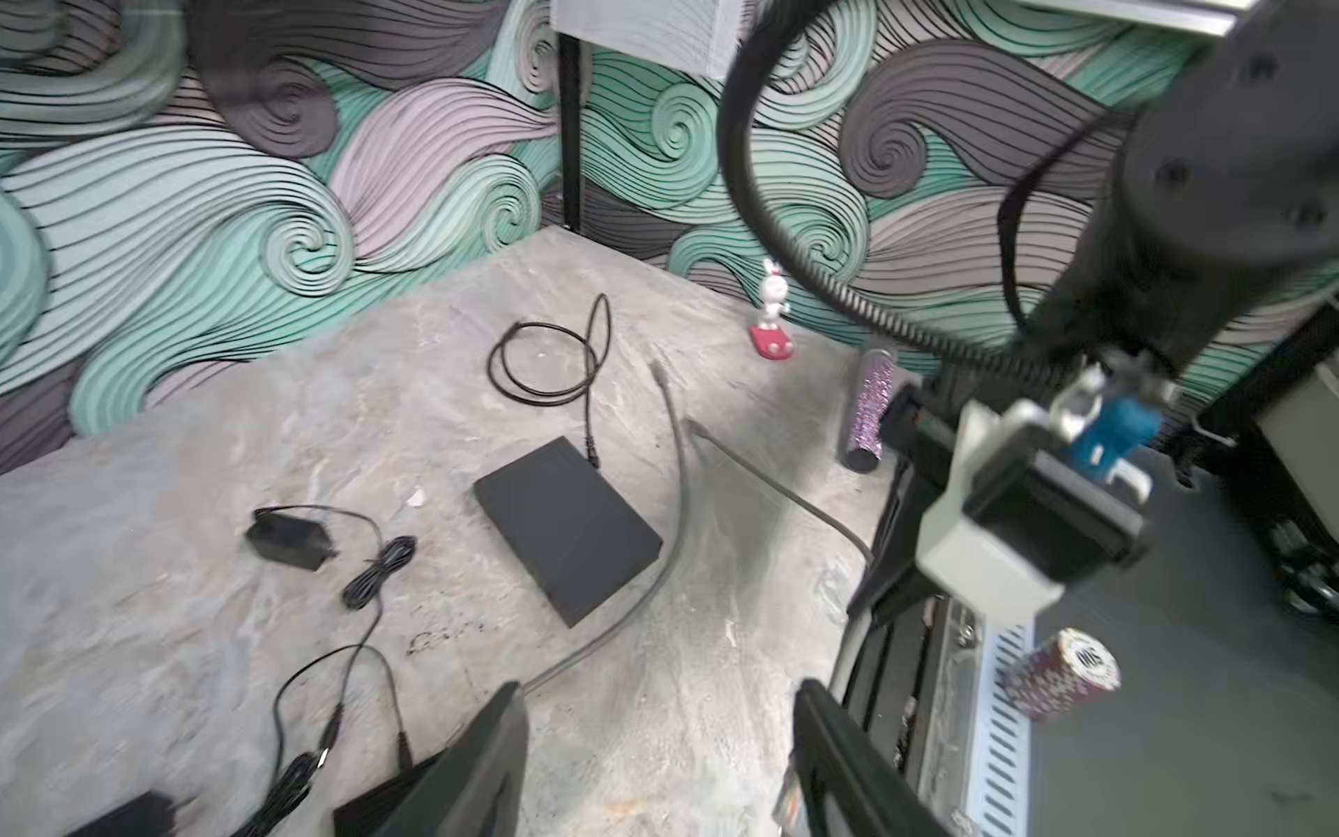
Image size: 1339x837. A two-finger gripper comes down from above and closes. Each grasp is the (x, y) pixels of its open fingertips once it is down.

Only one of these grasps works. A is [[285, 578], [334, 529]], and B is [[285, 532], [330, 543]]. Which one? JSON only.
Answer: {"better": "A", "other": "too_narrow"}

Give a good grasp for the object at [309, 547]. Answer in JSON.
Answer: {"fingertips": [[269, 575], [312, 518]]}

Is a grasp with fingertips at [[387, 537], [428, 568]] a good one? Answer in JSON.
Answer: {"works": true}

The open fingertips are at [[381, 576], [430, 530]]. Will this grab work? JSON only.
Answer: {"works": false, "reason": "finger_hits_object"}

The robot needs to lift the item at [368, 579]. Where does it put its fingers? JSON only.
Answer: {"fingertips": [[364, 560], [406, 590]]}

